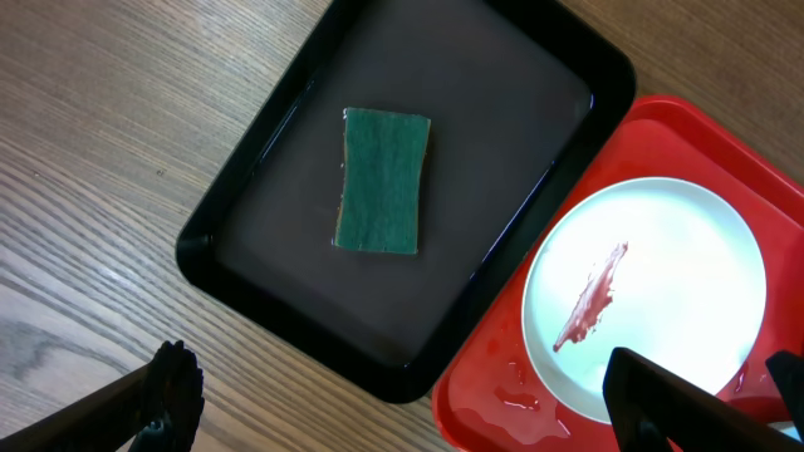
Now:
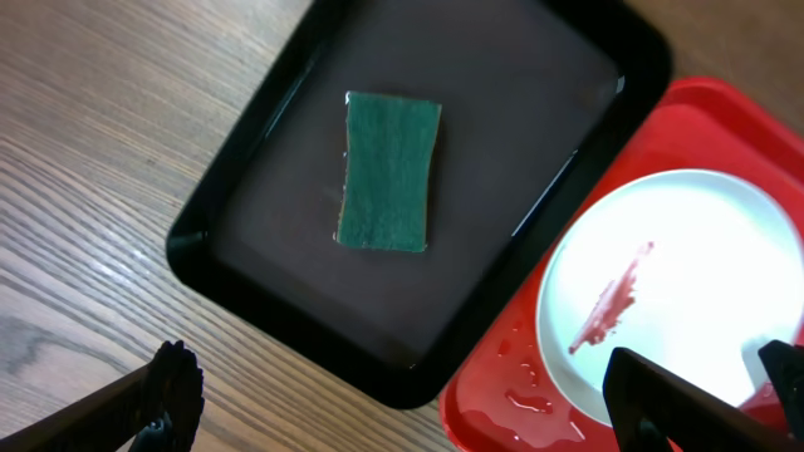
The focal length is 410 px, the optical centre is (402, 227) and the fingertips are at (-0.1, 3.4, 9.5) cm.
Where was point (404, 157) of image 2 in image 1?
[397, 167]
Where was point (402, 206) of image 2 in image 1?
[395, 212]
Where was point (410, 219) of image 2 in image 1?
[403, 223]
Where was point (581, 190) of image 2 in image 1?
[557, 196]
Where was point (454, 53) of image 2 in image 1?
[441, 72]
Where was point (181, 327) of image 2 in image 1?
[184, 329]
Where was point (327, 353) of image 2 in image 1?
[325, 352]
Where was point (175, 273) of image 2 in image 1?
[183, 275]
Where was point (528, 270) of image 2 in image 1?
[512, 271]
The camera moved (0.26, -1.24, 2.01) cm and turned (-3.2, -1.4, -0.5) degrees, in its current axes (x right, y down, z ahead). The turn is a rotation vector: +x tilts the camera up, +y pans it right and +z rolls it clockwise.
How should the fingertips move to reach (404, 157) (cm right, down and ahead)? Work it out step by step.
In image 1: (397, 167)
Lens distortion: small
With the camera's turn undone = (397, 167) rotated by (3.2, 1.4, 0.5) degrees = (408, 143)
Shift in y = 143 - 157 = -14 px
Pixels from centre = 143 - 227 = -84 px
Depth = (focal length * move down - pixels from centre * move ahead) / shift = (410 * (-1.24) - (-84) * 2.01) / (-14) = (-508.4 - (-168.84)) / (-14) = -339.56 / (-14) = 24.3 cm
Right of the camera = (x - centre x) * depth / focal length = (404 - 402) * 24.3 / 410 = 0.1 cm
Down from the camera = (y - centre y) * depth / focal length = (157 - 227) * 24.3 / 410 = -4.1 cm
From the fingertips = (right, down, depth) - fingertips = (0.1, -4.1, 24.3) - (-0.1, 3.4, 9.5) = (0.2, -7.5, 14.8) cm
Would closing now pinch that exact spot? no
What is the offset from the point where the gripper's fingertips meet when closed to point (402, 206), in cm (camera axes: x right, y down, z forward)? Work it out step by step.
In image 1: (395, 212)
Lens distortion: small
With the camera's turn undone = (395, 212) rotated by (3.2, 1.4, 0.5) degrees = (405, 189)
Shift in y = 189 - 206 = -17 px
Pixels from centre = 189 - 227 = -38 px
Depth = (focal length * move down - pixels from centre * move ahead) / shift = (410 * (-1.24) - (-38) * 2.01) / (-17) = (-508.4 - (-76.38)) / (-17) = -432.02 / (-17) = 25.4 cm
Right of the camera = (x - centre x) * depth / focal length = (402 - 402) * 25.4 / 410 = 0.0 cm
Down from the camera = (y - centre y) * depth / focal length = (206 - 227) * 25.4 / 410 = -1.3 cm
From the fingertips = (right, down, depth) - fingertips = (0.0, -1.3, 25.4) - (-0.1, 3.4, 9.5) = (0.1, -4.7, 15.9) cm
Would closing now pinch that exact spot? no
